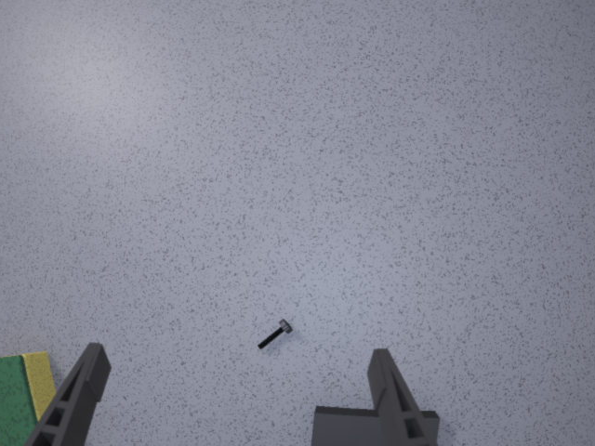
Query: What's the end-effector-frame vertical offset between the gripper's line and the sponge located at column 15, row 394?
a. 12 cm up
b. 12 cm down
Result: b.
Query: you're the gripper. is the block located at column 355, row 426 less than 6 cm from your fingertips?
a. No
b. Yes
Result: a.
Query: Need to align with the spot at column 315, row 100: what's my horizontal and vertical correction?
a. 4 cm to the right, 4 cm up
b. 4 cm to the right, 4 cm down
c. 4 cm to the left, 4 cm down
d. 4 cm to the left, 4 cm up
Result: a.
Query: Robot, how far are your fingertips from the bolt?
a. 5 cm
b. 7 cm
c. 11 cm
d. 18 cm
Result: c.
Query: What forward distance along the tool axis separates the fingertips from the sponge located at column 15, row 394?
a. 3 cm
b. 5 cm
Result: b.
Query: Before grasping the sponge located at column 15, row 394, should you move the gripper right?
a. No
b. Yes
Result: a.
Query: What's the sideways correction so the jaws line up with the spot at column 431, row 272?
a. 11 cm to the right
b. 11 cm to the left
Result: a.
